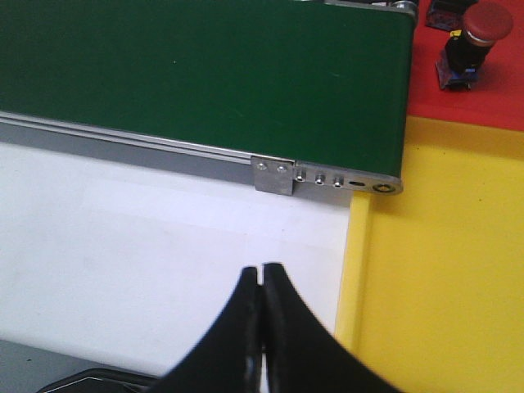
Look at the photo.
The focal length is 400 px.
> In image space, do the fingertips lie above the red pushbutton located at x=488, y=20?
no
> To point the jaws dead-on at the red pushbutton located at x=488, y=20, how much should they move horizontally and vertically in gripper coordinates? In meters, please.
right: 0.176 / up: 0.082
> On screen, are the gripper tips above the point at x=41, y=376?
yes
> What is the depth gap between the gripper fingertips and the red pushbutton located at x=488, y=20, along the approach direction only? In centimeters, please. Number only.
23.8
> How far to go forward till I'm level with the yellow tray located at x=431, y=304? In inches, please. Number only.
6.4
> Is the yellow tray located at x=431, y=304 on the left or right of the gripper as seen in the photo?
right
